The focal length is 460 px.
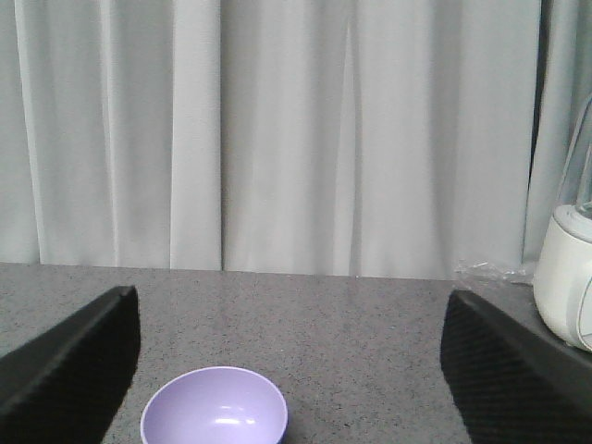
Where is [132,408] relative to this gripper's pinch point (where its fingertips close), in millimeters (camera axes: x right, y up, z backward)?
(-180, -194, -390)

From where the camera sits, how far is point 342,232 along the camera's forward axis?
843 millimetres

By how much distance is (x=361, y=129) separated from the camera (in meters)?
0.795

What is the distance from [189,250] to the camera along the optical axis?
0.835m

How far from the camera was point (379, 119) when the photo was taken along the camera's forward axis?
0.784 m

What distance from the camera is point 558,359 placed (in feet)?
0.281

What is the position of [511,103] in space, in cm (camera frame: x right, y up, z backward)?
(35.6, 17.0, -76.4)

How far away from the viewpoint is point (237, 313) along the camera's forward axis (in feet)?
2.324

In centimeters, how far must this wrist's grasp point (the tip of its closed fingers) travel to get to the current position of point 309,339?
55.2

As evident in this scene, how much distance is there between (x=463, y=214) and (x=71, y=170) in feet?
2.294

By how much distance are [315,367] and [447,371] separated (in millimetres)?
501

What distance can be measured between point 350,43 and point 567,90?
353mm

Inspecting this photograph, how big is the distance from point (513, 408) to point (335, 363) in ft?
1.772

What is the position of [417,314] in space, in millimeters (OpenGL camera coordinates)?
(192, -172, -728)

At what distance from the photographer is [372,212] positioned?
84.1 centimetres

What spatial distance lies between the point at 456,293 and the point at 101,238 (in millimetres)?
827

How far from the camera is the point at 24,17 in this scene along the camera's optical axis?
71.3cm

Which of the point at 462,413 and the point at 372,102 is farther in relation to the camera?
the point at 372,102

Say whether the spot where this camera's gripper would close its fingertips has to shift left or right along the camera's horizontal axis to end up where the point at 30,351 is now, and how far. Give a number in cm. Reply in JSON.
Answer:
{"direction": "left", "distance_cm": 4.8}

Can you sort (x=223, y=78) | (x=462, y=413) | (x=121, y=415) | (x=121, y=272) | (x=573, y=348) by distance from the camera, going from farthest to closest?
(x=121, y=272), (x=223, y=78), (x=573, y=348), (x=121, y=415), (x=462, y=413)

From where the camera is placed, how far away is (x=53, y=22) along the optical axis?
0.731m

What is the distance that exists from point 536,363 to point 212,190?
73.9 centimetres

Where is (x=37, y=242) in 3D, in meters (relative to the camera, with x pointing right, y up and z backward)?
(-0.466, -0.066, -0.835)

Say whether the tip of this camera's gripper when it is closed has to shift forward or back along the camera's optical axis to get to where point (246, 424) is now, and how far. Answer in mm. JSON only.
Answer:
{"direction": "forward", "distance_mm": 355}

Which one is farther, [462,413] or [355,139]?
[355,139]

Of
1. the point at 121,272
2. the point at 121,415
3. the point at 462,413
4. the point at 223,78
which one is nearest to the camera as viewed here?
the point at 462,413
